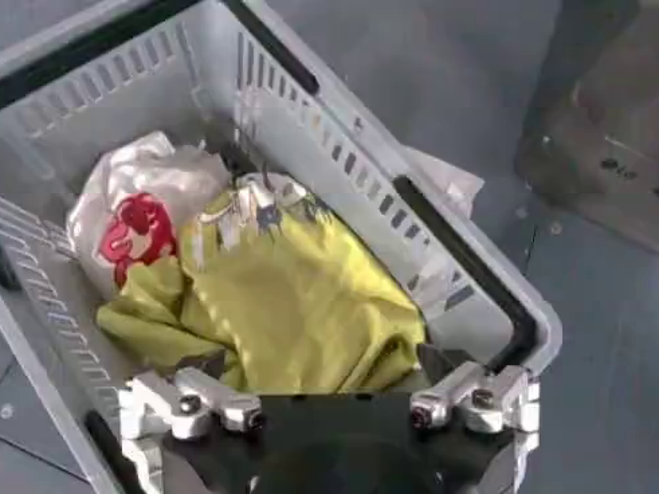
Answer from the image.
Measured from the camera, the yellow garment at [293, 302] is 44.0 centimetres away.
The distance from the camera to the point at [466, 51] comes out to 76.1 centimetres.
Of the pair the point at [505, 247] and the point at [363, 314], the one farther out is the point at [505, 247].
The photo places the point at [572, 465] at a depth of 52.5 centimetres.
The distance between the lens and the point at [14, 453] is 46.1 centimetres.
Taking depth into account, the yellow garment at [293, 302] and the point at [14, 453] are 35.4 centimetres apart.
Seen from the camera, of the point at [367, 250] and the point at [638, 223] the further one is the point at [638, 223].
